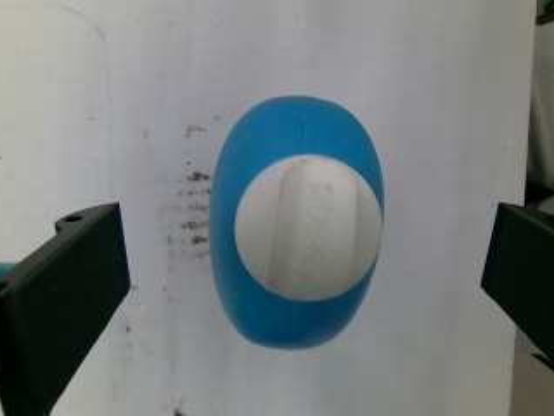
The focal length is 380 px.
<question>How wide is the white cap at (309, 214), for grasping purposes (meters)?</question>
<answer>0.032</answer>
